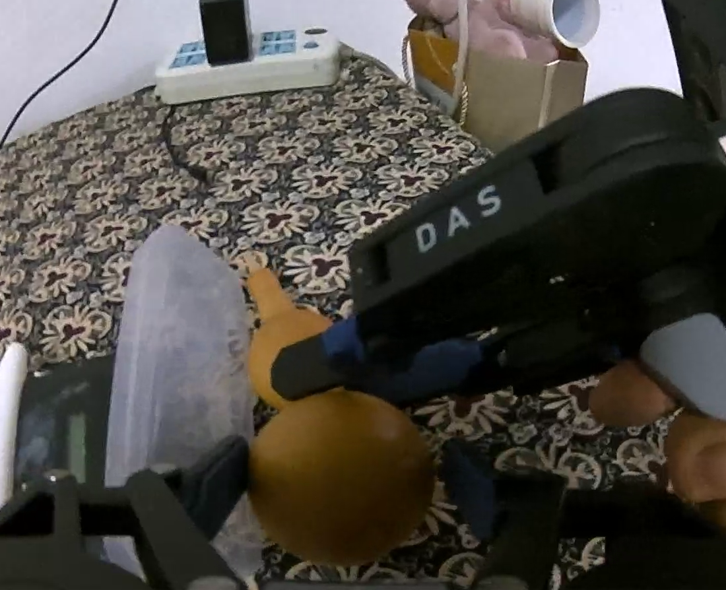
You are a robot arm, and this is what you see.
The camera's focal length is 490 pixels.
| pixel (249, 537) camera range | 149mm. |
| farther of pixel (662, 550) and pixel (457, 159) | Pixel (457, 159). |
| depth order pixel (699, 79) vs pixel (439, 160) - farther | Pixel (439, 160). |
